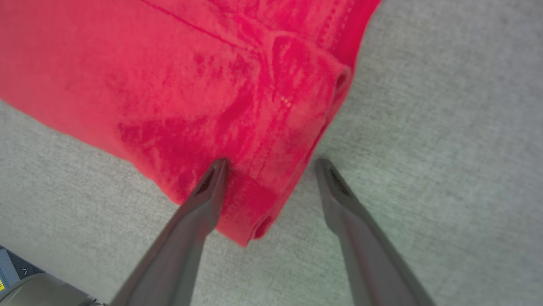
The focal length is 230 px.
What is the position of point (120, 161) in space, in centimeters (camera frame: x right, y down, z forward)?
(-7.3, 0.4, 10.6)

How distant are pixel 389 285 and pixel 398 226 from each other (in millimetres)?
51

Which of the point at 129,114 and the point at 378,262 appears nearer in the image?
the point at 378,262

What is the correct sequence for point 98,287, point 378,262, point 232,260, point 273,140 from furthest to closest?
point 98,287 → point 232,260 → point 273,140 → point 378,262

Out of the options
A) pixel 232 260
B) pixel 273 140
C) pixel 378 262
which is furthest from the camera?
pixel 232 260

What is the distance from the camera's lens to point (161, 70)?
0.094 m

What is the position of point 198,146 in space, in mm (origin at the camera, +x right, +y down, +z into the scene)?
(-32, -3, 99)

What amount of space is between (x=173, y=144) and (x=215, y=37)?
0.159 ft

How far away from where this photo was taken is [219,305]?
0.123 meters

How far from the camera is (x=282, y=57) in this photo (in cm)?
8.3

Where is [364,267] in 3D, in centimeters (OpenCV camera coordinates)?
(2.6, 3.2, 6.3)

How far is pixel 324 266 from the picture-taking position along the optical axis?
4.31 inches

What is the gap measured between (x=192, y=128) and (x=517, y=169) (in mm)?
140

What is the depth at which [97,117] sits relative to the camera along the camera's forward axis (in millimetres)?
99

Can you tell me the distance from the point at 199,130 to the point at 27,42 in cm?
9.0

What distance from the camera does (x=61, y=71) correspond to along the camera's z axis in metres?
0.097

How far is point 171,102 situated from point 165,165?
0.028 m

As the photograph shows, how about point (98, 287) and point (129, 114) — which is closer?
point (129, 114)

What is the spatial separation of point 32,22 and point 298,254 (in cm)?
16.2

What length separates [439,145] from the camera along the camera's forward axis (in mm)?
92

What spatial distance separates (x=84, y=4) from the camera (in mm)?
89

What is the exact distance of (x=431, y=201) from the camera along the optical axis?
9.7 cm
